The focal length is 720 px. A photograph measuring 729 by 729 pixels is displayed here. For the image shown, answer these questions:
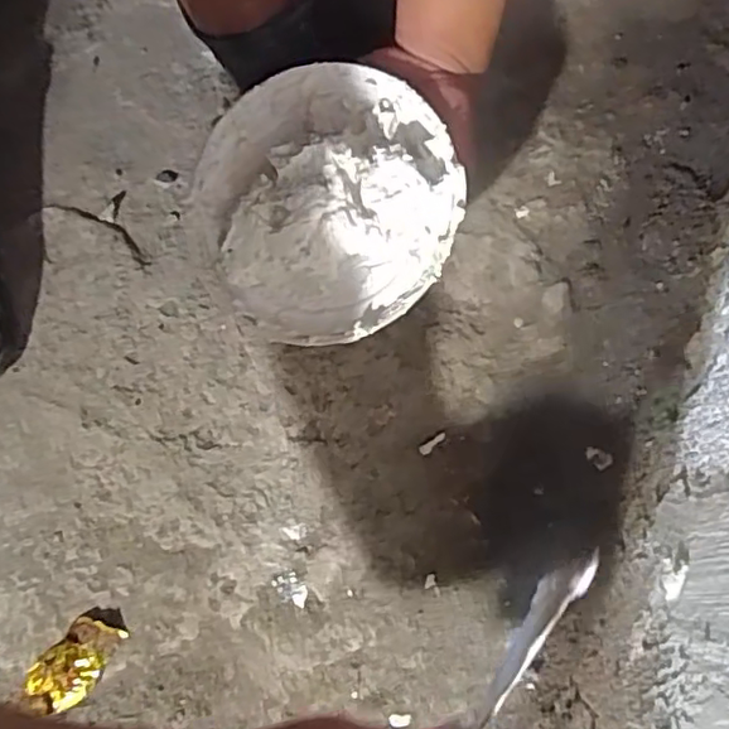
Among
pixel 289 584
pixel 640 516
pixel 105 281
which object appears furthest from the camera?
pixel 105 281

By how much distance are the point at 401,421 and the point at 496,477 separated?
74 millimetres

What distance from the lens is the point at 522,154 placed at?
1.792 feet

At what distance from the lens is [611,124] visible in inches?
21.61

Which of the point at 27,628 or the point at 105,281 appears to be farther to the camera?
the point at 105,281

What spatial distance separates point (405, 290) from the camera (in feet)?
1.45

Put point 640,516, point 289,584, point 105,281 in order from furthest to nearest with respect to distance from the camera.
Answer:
point 105,281
point 289,584
point 640,516

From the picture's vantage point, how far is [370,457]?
490mm

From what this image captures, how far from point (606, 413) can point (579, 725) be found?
0.20 meters

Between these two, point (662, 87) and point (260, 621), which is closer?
point (260, 621)

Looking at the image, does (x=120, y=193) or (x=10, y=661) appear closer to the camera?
(x=10, y=661)

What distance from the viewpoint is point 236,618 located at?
463 millimetres

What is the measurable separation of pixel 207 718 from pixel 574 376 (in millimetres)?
330

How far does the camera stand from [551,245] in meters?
0.53

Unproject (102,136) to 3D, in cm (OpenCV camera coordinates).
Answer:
(-19.5, -16.9, 56.6)

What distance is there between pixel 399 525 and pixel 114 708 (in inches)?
8.34

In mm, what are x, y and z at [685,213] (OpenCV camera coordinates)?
(234, -108, 524)

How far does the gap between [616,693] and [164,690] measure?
0.901ft

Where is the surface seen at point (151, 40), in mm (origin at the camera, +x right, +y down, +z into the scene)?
(-164, -249, 588)

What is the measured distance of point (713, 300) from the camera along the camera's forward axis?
45.3cm

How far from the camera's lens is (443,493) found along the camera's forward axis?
1.578 ft

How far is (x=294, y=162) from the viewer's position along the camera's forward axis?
435 millimetres

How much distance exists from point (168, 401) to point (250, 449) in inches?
2.59
